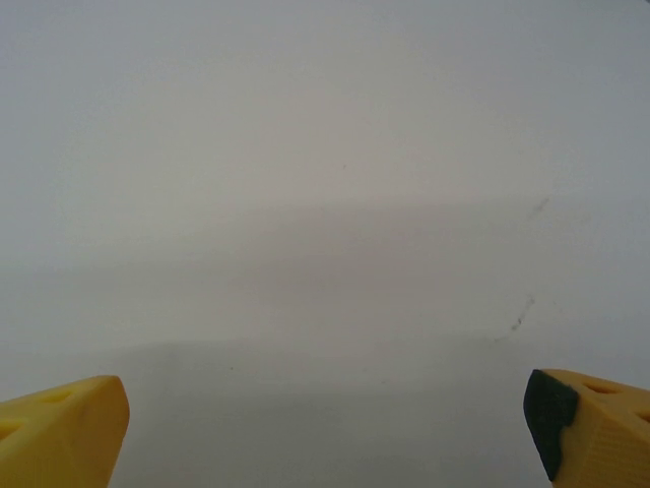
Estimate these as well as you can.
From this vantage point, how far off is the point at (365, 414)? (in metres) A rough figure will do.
0.12
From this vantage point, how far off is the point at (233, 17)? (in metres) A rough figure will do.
0.27
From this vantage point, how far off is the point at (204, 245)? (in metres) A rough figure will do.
0.15
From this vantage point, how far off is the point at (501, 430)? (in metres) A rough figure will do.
0.11
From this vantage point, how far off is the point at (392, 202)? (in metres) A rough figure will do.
0.17
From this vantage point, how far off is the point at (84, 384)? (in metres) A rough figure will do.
0.08
